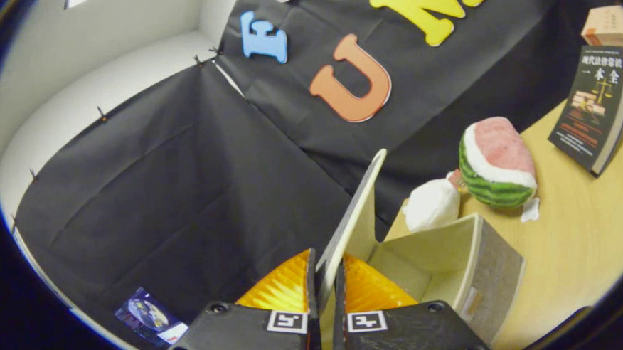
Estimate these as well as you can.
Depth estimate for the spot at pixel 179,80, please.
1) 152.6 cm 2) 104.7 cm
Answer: 2) 104.7 cm
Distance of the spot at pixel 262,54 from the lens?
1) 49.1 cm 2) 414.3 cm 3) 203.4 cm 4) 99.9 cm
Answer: 4) 99.9 cm
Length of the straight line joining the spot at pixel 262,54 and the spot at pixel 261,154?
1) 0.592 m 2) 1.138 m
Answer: 1) 0.592 m
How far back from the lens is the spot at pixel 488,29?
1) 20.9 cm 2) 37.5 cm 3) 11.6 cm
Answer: 2) 37.5 cm
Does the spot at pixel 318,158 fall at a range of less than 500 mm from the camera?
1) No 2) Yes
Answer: 1) No
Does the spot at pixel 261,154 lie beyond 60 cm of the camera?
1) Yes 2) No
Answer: 1) Yes
